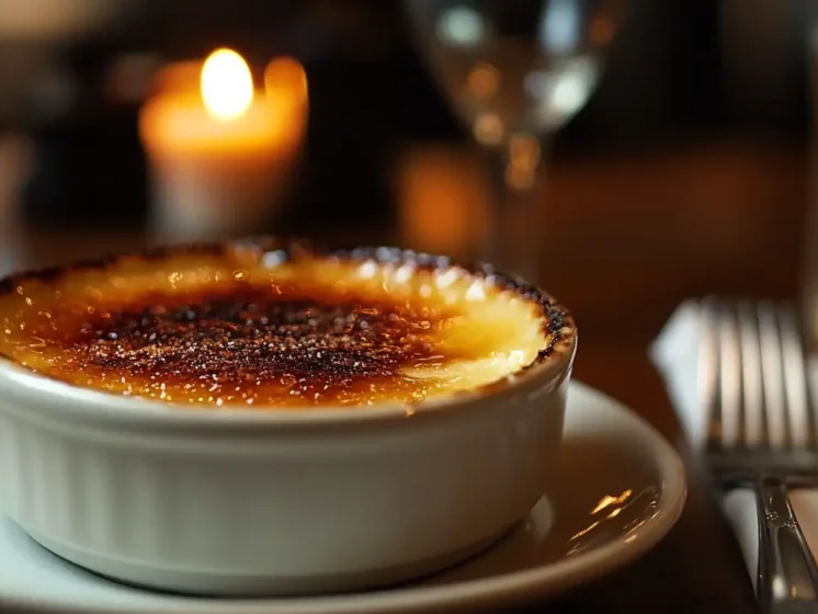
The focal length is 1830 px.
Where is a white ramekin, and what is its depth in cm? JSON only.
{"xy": [262, 476], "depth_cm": 31.9}
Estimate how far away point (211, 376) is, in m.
0.355
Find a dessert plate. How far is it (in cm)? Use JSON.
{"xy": [7, 577], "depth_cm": 33.3}
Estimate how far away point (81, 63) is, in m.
0.696
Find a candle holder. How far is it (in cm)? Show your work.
Pixel: (220, 145)
Opposite edges: (179, 239), (273, 59)
Size in the image = sqrt((273 - 179)**2 + (239 - 59)**2) = 203 px
Actual size ~ 7.4 cm
Distance = focal length * actual size / size in the image = 1830 * 7.4 / 203 = 66.7 cm
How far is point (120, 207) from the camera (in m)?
0.689
